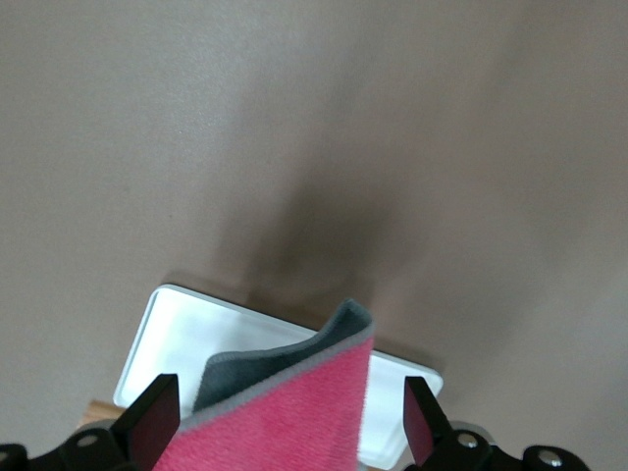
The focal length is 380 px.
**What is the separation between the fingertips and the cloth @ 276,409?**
2.1 cm

